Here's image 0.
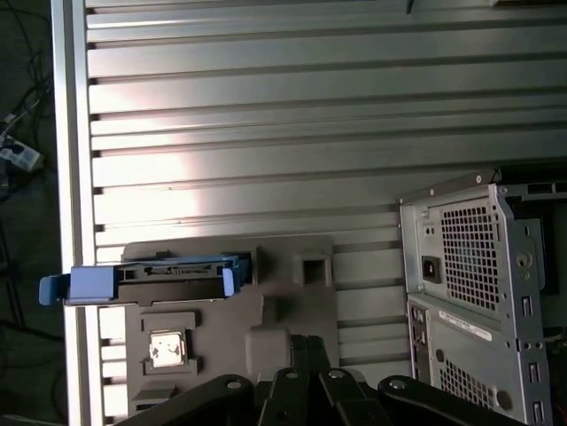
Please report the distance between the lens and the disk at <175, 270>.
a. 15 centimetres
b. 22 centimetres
b
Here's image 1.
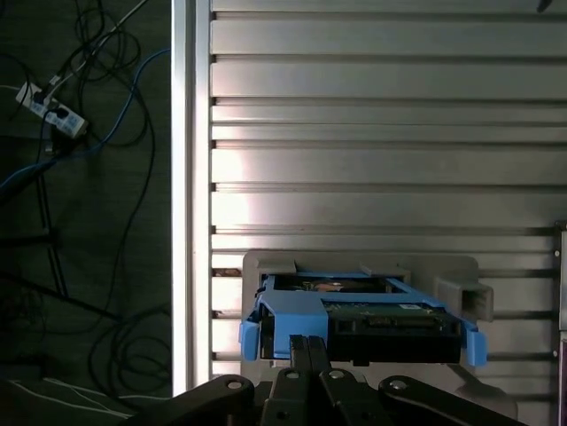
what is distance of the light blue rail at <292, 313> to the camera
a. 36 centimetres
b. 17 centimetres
b
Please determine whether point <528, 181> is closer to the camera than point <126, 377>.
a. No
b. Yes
b
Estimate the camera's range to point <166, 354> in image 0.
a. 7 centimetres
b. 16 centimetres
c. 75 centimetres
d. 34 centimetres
d
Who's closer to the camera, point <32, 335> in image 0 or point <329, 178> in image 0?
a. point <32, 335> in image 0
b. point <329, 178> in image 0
b
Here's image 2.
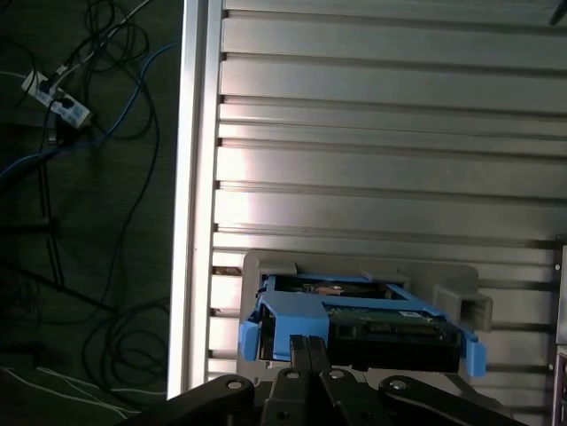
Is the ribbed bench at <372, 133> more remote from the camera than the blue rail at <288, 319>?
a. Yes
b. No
a
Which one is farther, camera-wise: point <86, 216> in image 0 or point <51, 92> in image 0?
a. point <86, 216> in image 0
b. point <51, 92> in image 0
b
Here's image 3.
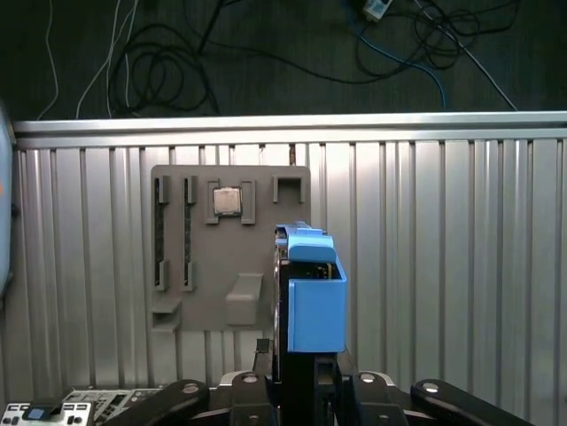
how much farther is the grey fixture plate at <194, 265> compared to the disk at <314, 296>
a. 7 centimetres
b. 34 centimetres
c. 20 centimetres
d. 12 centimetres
b
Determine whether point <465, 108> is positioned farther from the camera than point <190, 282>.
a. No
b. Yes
b
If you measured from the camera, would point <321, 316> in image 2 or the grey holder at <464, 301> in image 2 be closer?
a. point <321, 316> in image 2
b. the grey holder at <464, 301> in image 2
a
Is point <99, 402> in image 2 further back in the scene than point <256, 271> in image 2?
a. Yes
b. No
a
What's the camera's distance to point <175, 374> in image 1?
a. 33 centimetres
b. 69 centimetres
a
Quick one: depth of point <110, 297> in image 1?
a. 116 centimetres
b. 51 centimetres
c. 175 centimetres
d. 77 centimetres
a
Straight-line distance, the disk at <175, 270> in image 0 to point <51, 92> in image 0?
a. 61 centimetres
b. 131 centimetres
b
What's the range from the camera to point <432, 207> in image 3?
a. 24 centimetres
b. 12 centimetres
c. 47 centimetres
c
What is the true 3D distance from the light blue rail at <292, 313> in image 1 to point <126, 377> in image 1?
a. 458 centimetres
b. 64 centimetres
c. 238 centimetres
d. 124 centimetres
d
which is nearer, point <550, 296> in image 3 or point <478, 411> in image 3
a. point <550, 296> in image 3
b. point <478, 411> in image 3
b
